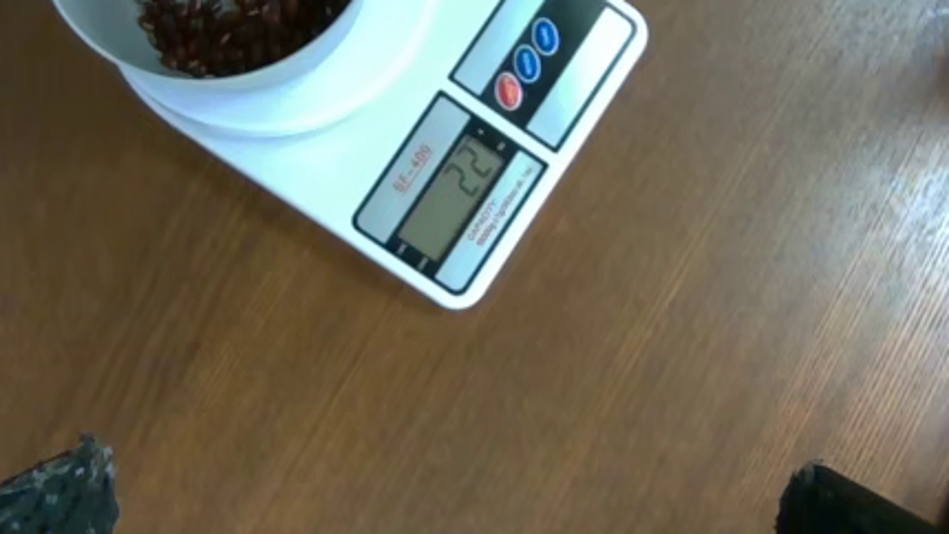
Operator question: is the scale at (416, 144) on the right of the gripper?
Answer:
Nope.
Compute the depth of the scale in camera coordinates. Roughly is fine. Reply in plain English.
Answer:
Along the camera's viewing axis, the scale is 30 cm out.
Moving forward 40 cm along where it's aimed, does the hand stay short of the grey LCD display?
Answer:
Nope.
